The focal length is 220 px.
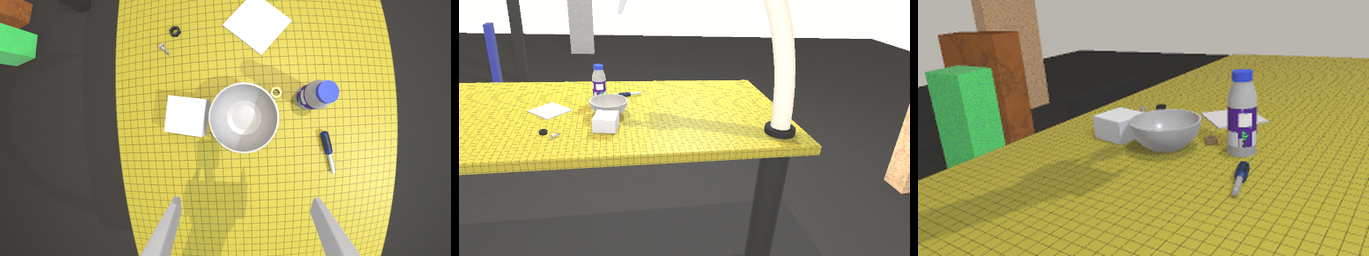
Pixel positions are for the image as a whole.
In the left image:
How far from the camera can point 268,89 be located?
39.6 centimetres

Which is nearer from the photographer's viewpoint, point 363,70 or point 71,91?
point 363,70

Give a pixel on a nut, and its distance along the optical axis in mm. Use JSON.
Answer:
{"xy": [278, 89], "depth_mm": 385}

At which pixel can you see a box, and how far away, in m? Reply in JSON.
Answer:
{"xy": [186, 115], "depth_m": 0.373}

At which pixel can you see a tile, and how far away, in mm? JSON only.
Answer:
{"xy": [257, 24], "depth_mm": 387}

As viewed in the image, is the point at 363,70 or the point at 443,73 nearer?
the point at 363,70

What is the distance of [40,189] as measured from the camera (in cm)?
123.1

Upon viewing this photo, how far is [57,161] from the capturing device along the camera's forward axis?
3.899ft

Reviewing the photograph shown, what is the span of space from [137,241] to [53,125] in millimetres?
1214

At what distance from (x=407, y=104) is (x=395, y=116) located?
34.18 inches

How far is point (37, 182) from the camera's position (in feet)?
4.04

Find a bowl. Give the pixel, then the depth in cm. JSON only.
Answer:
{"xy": [243, 117], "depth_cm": 40.0}

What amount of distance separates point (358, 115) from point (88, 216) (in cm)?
151.9

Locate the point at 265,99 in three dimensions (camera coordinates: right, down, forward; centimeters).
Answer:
(6.8, -4.8, 37.3)

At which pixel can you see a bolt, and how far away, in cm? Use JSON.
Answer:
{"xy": [164, 49], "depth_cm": 40.3}

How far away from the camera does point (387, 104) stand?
0.37 m

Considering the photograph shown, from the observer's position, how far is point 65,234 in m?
1.23

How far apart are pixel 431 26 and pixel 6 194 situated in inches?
141.77

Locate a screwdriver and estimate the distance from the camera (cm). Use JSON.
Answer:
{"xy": [327, 148], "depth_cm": 37.5}

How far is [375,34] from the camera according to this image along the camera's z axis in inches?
14.32

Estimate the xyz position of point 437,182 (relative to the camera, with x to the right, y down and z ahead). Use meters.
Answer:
(1.337, 0.341, 0.936)

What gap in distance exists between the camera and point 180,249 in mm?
436

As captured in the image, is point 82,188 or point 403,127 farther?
point 82,188
